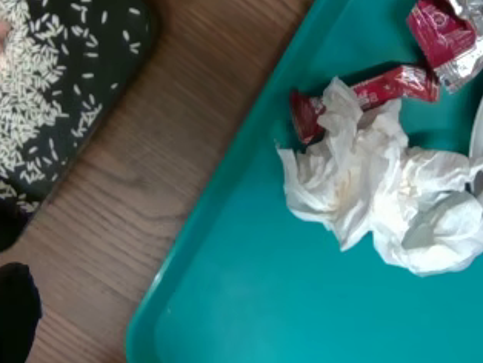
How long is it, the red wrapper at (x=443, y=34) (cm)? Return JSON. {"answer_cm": 3.1}
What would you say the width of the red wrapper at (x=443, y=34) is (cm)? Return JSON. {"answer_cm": 2.2}
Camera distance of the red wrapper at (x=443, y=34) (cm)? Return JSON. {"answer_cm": 24.7}
